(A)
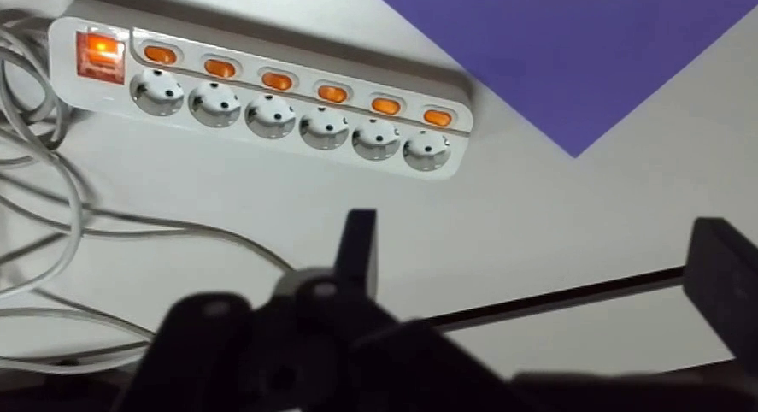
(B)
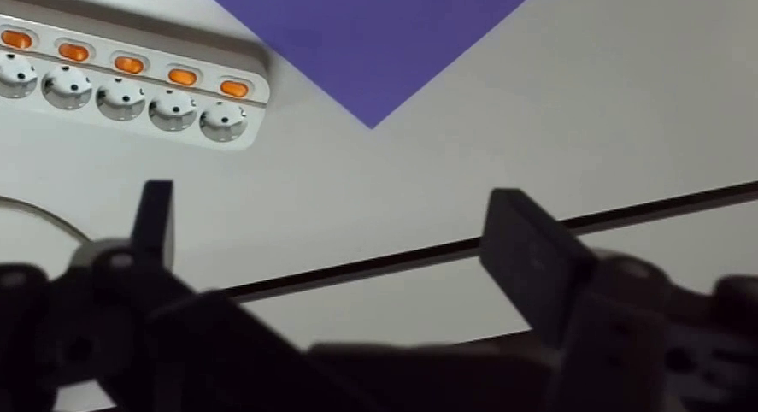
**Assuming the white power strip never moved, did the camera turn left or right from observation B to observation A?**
Left.

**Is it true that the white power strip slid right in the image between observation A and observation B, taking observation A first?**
No.

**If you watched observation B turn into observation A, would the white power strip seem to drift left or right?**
Right.

